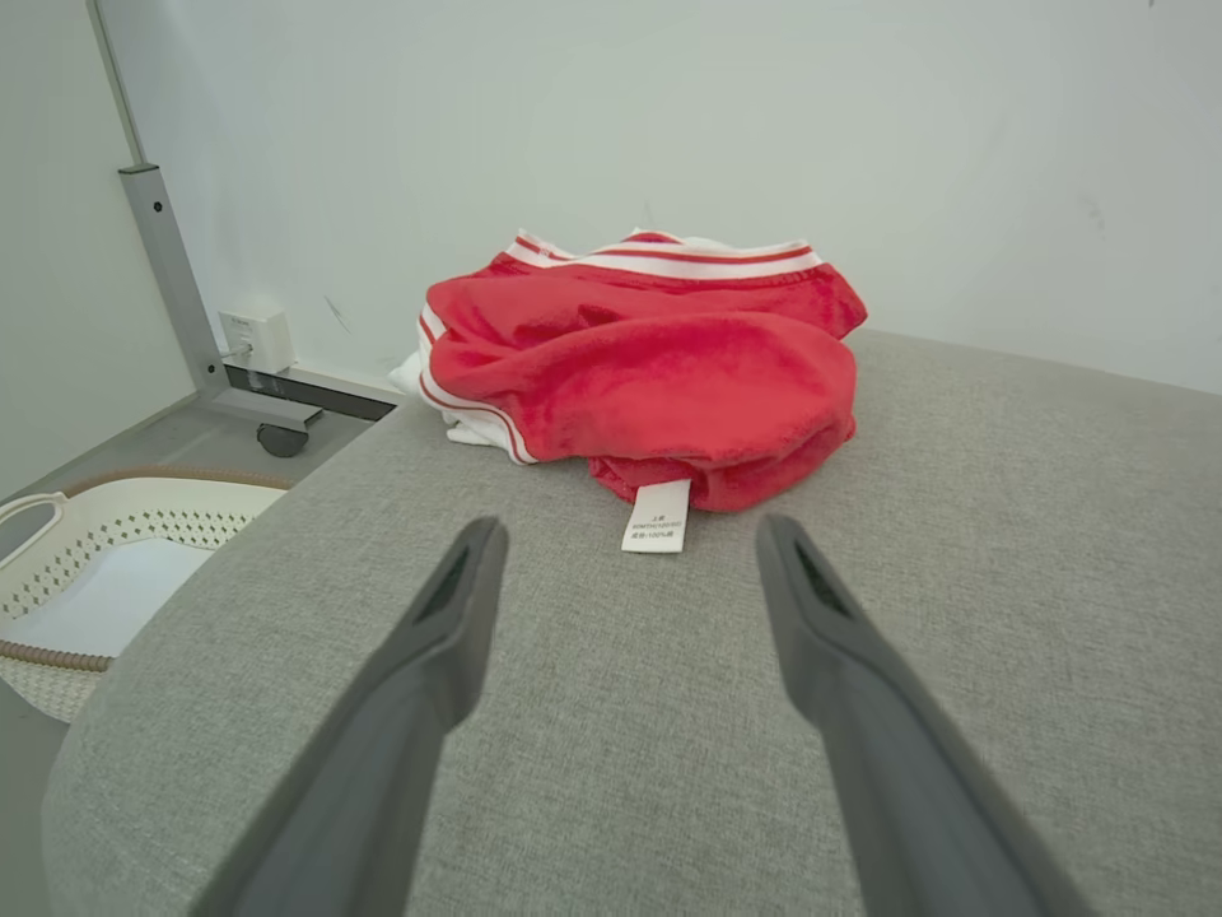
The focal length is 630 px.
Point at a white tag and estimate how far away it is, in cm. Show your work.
Location: (657, 515)
Edges: (652, 553), (658, 485)
Span in pixels = √((658 - 652)² + (553 - 485)²) = 68 px
Real span ≈ 2.8 cm
Distance = focal length × real span / span in pixels = 630 × 2.8 / 68 = 25.9 cm
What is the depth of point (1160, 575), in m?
0.235
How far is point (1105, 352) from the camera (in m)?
0.604
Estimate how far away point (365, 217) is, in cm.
81.0
